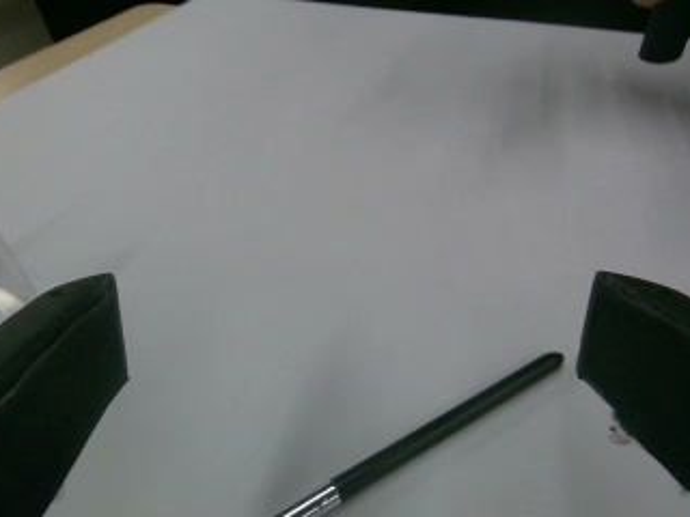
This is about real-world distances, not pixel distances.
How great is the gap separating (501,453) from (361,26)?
412mm

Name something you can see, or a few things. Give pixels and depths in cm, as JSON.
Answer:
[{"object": "pen", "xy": [434, 429], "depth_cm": 16.7}]

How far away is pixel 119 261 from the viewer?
8.78 inches

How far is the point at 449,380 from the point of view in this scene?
0.188m

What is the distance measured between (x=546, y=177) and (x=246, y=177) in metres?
0.179

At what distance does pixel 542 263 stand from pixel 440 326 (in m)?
0.069

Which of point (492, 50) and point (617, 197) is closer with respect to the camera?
point (617, 197)

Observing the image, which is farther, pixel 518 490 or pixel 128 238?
pixel 128 238

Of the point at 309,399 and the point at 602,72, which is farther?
the point at 602,72

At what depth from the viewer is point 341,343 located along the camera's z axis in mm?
197

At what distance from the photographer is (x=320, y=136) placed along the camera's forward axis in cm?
31.2

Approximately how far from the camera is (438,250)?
24.0cm

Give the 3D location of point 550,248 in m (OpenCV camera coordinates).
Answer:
(0.104, -0.005, 0.247)

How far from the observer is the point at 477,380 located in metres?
0.189

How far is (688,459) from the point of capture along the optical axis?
6.6cm

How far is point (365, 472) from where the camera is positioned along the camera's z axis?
0.155 m

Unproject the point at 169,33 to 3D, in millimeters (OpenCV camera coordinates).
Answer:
(-172, -221, 443)

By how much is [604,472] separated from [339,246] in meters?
0.141
